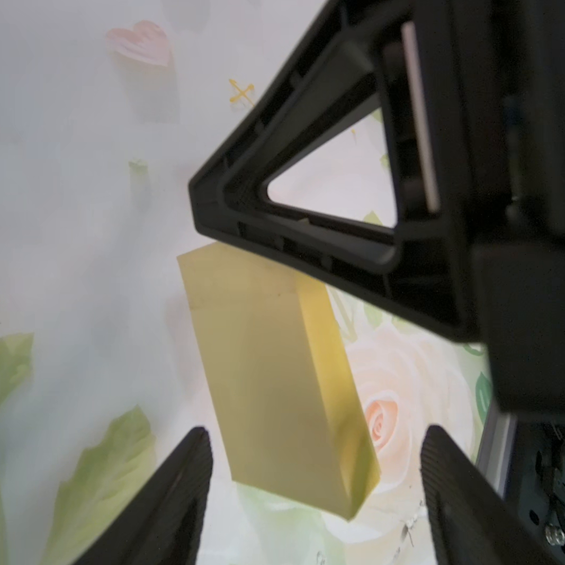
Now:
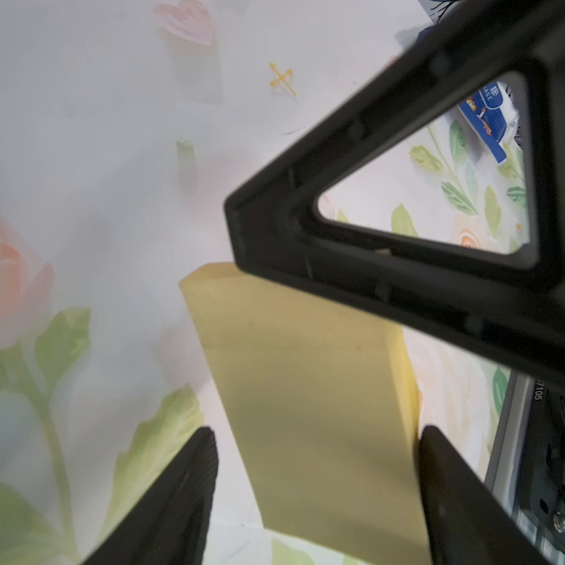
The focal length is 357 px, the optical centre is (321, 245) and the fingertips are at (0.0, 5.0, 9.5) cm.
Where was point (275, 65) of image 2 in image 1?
[235, 81]
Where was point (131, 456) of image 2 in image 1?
[74, 484]
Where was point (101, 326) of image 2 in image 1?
[44, 352]
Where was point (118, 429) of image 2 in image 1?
[61, 457]
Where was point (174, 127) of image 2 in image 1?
[126, 148]
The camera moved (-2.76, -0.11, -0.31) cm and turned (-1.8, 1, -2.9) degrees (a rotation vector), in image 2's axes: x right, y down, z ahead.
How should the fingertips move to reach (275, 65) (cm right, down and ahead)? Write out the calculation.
Same point in image 1: (235, 81)
Lens distortion: small
Without the rotation = (235, 81) rotated by (1.8, -1, 2.9) degrees = (236, 62)
Shift in x = 236 - 275 = -39 px
Pixels from centre = 236 - 321 = -85 px
Depth = (focal length × move right - pixels from centre × move ahead) / shift = (357 × (-2.76) - (-85) × (-0.31)) / (-39) = (-985.32 - 26.35) / (-39) = -1011.67 / (-39) = 25.9 cm
Right of the camera ≈ -3.3 cm
Down from the camera ≈ -12.3 cm
Offset = (right, down, depth) - fingertips = (-3.3, -12.3, 25.9) - (0.0, 5.0, 9.5) = (-3.3, -17.3, 16.4) cm
Is that point where the fingertips would close? no
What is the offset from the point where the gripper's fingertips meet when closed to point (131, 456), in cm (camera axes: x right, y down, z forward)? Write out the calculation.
Same point in image 1: (74, 484)
Lens distortion: small
Without the rotation = (74, 484) rotated by (1.8, -1, 2.9) degrees = (58, 458)
Shift in x = 58 - 131 = -73 px
Pixels from centre = 58 - 321 = -263 px
Depth = (focal length × move right - pixels from centre × move ahead) / shift = (357 × (-2.76) - (-263) × (-0.31)) / (-73) = (-985.32 - 81.53) / (-73) = -1066.85 / (-73) = 14.6 cm
Right of the camera ≈ -7.7 cm
Down from the camera ≈ 8.0 cm
Offset = (right, down, depth) - fingertips = (-7.7, 8.0, 14.6) - (0.0, 5.0, 9.5) = (-7.7, 3.0, 5.1) cm
Is that point where the fingertips would close? no
